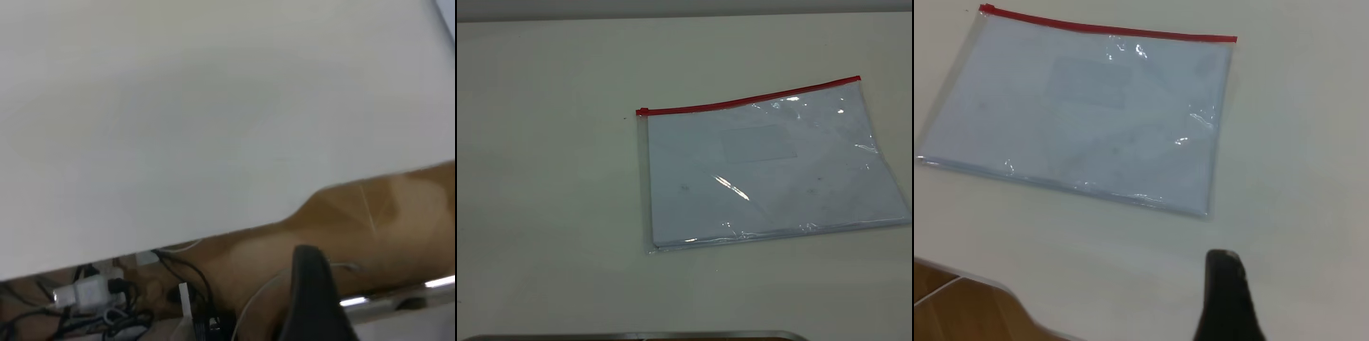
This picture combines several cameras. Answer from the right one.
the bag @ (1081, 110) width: 32 centimetres
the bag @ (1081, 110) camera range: 56 centimetres
